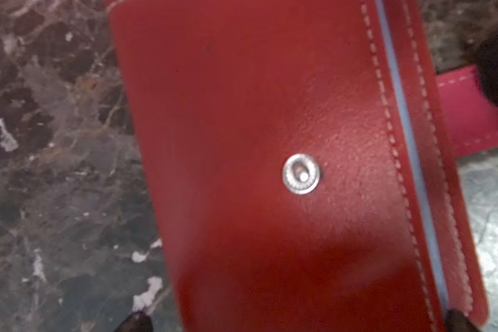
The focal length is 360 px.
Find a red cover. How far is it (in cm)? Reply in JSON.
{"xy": [260, 63], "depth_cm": 8.6}
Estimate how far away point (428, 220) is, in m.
0.088
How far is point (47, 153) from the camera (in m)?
0.118
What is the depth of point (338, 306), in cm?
8.7
